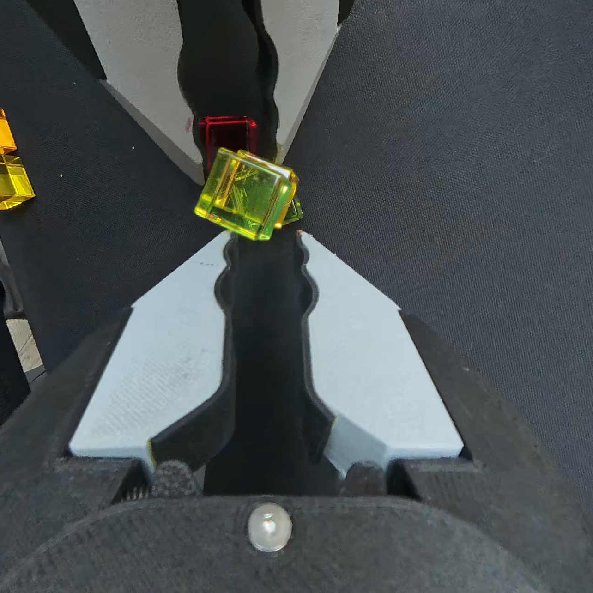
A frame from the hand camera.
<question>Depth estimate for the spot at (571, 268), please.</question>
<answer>Approx. 184 millimetres</answer>
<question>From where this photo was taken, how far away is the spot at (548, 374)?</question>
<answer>Approx. 191 millimetres</answer>
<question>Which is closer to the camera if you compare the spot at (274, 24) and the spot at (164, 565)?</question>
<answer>The spot at (164, 565)</answer>
